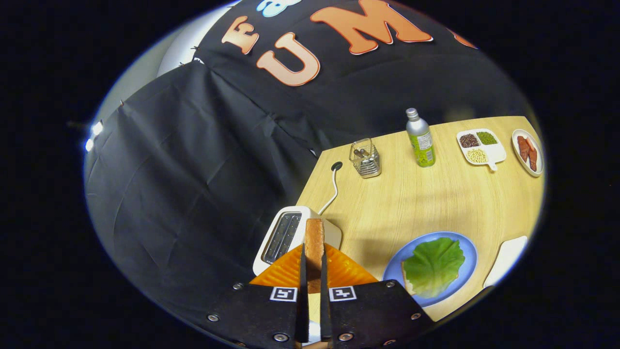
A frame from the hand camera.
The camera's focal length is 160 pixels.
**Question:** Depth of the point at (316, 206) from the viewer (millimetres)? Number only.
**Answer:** 587

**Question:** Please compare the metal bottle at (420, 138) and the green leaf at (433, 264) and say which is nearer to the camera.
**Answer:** green leaf

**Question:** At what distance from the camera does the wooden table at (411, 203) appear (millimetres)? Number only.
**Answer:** 354

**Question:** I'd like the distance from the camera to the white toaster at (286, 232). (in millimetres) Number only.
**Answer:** 344

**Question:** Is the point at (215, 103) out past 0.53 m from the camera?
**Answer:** Yes.

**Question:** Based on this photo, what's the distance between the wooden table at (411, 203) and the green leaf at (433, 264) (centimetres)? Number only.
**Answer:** 19.8

